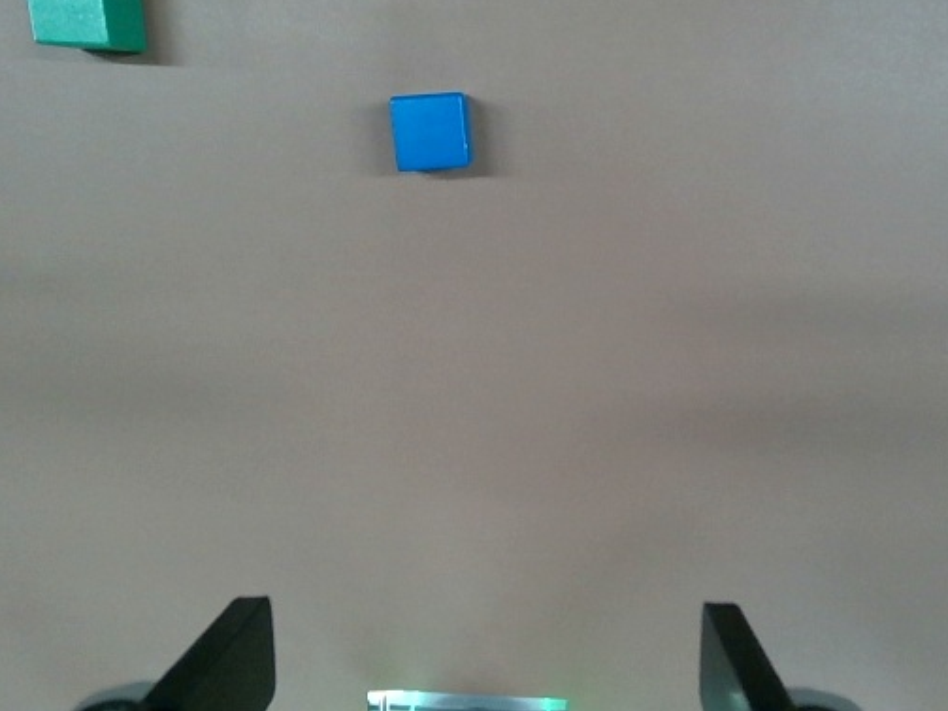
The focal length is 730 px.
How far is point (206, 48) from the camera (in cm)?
52.4
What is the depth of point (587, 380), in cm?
61.1
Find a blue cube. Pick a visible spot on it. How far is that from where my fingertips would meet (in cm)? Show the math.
Where the fingertips would meet: pixel (495, 619), depth ≈ 16.4 cm
Blue cube: pixel (430, 129), depth ≈ 50.0 cm
Forward = object depth - fingertip depth = 50.0 - 16.4 = 33.6 cm
Right of the fingertips ≈ -6.7 cm
Down from the fingertips ≈ -21.4 cm
Distance = sqrt(forward^2 + right^2 + down^2) = sqrt(33.6^2 + (-6.7)^2 + (-21.4)^2) = 40.4 cm
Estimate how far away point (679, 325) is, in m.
0.60
